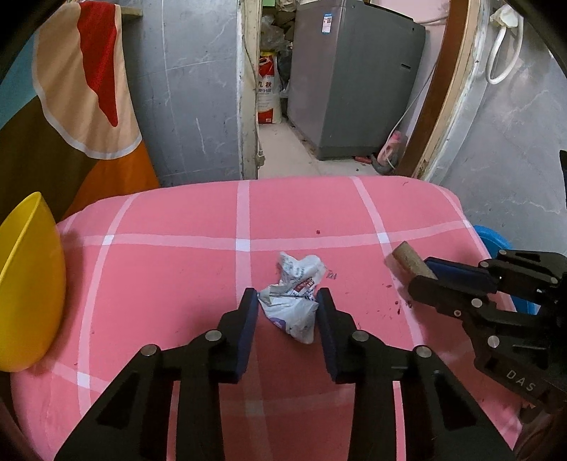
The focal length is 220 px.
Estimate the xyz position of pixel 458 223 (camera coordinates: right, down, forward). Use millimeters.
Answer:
(164, -14, 157)

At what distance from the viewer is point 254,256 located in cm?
13.8

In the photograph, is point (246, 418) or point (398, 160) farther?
point (398, 160)

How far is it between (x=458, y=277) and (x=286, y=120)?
57.95 inches

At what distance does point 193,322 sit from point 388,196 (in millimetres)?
186

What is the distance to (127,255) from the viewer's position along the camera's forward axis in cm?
11.8

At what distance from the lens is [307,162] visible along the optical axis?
1047mm

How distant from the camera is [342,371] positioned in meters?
0.062

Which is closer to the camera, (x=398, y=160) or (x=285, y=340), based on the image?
(x=285, y=340)

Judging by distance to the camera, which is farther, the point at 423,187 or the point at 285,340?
the point at 423,187

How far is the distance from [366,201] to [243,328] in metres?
0.146

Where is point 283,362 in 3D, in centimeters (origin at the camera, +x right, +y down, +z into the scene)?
(-0.1, 6.5, 10.1)

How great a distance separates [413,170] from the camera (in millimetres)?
780

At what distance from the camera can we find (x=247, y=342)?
0.084 meters

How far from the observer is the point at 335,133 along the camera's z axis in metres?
0.931

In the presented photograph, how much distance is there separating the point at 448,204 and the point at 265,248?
0.186m

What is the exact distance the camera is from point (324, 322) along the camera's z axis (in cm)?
9.0

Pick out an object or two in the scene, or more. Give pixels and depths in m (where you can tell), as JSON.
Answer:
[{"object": "hanging coloured cloth", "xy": [88, 88]}, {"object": "cylinder", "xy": [407, 257], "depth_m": 0.125}, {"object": "pink checked cover", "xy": [170, 276], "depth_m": 0.118}, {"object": "crumpled white printed wrapper", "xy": [292, 305], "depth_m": 0.113}, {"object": "sack", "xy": [269, 88], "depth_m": 1.109}, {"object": "grey washing machine", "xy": [354, 78], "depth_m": 0.697}]
